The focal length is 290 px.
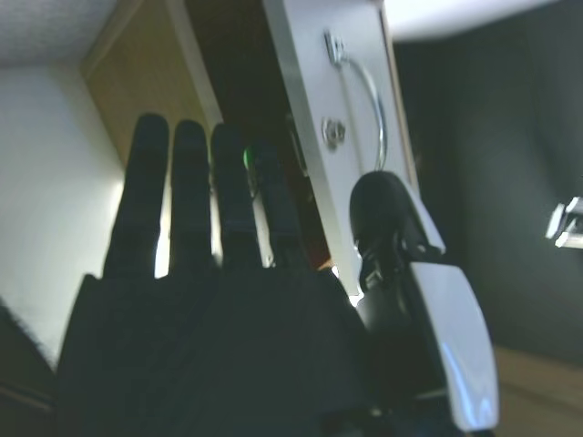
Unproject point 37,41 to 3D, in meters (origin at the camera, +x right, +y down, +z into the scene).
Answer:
(-0.215, -0.164, 0.227)

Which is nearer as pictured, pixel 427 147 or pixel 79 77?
pixel 79 77

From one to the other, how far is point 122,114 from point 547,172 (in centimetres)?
80.4

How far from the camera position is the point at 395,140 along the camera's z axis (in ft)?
1.273

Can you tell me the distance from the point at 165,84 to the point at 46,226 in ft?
0.670

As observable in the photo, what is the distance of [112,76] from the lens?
25.7 centimetres

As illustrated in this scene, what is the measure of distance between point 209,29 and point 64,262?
0.272 meters

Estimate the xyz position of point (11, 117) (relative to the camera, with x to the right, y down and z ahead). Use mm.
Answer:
(-272, -113, 262)

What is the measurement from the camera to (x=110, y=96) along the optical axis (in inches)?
10.87

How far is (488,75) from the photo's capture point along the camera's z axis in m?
0.597

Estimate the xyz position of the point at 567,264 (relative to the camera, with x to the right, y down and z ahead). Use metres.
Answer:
(0.652, 0.070, 0.655)

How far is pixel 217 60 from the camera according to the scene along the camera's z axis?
197mm

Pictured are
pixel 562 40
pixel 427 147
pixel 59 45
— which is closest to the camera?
pixel 59 45

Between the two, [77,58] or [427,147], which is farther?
[427,147]

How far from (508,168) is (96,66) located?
2.599ft

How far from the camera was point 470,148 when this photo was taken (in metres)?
0.682

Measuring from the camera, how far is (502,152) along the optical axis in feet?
2.123

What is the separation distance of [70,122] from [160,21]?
0.191 m

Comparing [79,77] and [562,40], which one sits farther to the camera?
[562,40]

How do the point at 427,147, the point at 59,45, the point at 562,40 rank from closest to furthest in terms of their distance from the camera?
the point at 59,45, the point at 562,40, the point at 427,147

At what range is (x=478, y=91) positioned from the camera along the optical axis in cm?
62.2

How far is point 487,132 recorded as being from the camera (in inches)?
25.47

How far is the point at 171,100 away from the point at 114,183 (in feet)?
0.554
